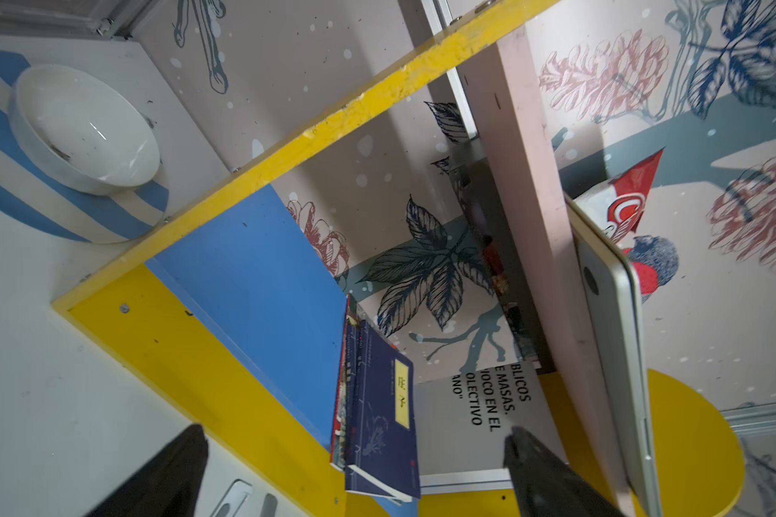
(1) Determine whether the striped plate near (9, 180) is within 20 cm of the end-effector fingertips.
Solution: No.
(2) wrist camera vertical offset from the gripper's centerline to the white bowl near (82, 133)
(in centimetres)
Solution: 6 cm up.
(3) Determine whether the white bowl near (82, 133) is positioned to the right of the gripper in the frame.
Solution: No.
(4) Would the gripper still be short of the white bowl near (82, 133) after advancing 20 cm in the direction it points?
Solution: Yes.
